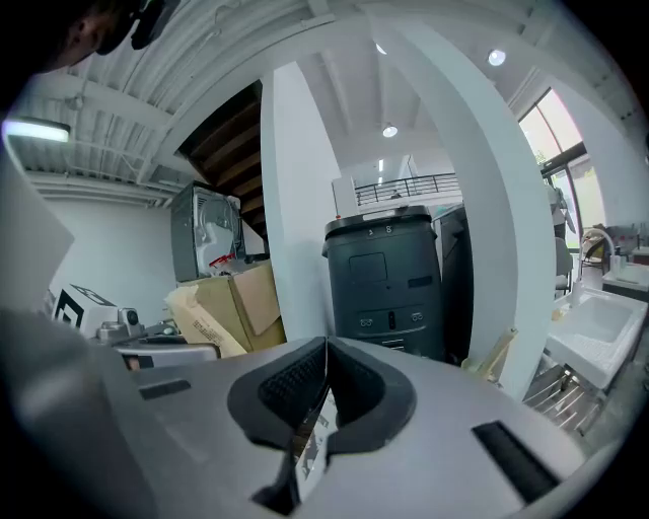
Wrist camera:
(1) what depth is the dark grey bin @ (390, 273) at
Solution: 62.6 centimeters.
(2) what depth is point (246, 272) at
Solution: 57.1 centimeters.
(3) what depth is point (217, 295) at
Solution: 53.2 centimeters.
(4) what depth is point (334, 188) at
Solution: 190.4 centimeters.
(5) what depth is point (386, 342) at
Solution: 63.5 centimeters.
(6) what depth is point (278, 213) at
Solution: 66.9 centimeters.
